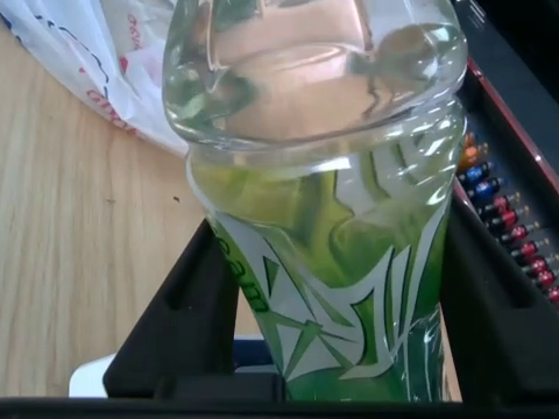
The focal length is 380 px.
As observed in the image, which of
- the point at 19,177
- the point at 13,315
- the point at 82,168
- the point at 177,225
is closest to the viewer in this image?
the point at 13,315

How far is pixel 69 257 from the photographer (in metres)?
0.191

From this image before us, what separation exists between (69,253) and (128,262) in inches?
1.37

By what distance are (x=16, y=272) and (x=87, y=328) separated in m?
0.039

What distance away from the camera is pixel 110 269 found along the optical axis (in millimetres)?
207

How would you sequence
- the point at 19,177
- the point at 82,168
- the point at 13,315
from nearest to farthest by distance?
the point at 13,315 → the point at 19,177 → the point at 82,168

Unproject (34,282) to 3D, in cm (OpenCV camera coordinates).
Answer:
(-10.5, 3.1, 17.1)

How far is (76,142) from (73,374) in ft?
0.431

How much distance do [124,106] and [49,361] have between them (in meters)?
0.130

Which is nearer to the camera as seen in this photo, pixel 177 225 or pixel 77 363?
pixel 77 363

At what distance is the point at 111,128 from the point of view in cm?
26.3

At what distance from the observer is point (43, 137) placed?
0.212 m

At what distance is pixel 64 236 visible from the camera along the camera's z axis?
194 mm

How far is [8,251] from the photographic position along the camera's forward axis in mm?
168

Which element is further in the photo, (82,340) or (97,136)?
(97,136)

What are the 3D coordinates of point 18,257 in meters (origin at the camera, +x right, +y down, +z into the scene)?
(-0.112, 0.021, 0.170)

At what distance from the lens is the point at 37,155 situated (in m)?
0.203

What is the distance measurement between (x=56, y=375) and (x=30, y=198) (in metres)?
0.083

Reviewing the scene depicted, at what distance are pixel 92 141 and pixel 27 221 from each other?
0.077 meters

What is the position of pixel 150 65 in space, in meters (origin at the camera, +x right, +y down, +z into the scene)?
(-0.102, -0.115, 0.309)

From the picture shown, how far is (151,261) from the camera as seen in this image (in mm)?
236

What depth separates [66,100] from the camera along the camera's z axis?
9.37 inches
